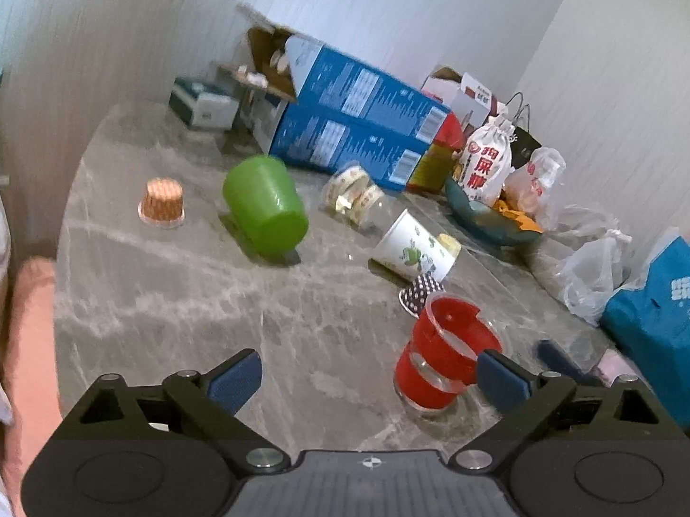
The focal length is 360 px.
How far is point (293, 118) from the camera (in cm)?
50.9
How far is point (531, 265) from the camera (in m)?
0.70
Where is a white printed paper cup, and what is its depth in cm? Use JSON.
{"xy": [415, 247], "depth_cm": 38.3}
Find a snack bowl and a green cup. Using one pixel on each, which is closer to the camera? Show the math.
Snack bowl: at (487, 215), depth ≈ 64.6 cm
Green cup: at (266, 206), depth ≈ 30.8 cm
Depths: 30.8 < 64.6
Answer: green cup
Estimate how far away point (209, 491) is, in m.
0.05
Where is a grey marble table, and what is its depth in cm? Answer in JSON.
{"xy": [179, 295], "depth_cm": 24.0}
